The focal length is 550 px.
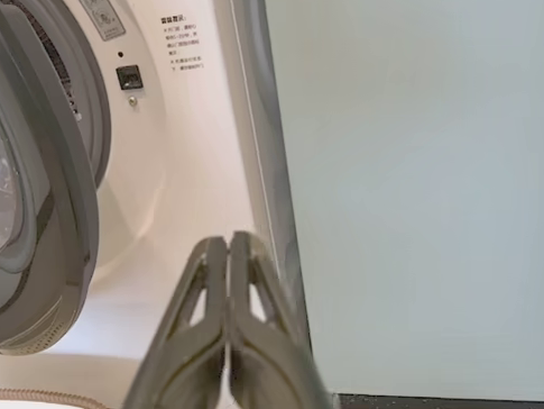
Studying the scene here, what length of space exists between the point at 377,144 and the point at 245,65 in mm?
133

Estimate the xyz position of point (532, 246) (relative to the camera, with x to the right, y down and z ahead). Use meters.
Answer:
(0.235, 0.038, 0.525)

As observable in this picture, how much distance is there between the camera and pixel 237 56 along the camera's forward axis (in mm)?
458

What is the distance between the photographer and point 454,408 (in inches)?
25.92

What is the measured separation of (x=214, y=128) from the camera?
1.603ft

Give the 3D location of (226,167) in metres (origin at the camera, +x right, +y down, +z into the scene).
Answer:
(-0.044, -0.033, 0.510)

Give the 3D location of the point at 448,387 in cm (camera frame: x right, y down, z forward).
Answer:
(19.0, 19.9, 63.5)

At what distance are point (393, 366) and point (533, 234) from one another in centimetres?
21.3

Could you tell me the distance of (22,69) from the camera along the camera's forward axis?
33.9 cm

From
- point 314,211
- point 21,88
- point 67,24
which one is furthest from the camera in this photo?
point 314,211

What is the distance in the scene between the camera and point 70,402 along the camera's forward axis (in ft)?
2.012

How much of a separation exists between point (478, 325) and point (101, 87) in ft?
1.444

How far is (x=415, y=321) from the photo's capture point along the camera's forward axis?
59.0cm

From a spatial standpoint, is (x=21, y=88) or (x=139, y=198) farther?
(x=139, y=198)

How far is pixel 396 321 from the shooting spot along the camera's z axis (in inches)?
23.34

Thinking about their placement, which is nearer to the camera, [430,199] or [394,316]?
[430,199]

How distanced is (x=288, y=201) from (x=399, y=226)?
107 millimetres

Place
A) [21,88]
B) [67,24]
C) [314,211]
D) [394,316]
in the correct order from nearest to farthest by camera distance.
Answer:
[21,88]
[67,24]
[314,211]
[394,316]

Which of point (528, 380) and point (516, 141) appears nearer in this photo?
point (516, 141)

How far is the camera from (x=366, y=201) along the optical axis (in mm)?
518

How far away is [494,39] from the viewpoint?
429mm

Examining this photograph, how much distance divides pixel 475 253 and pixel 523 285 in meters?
0.061

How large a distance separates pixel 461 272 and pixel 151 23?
14.51 inches
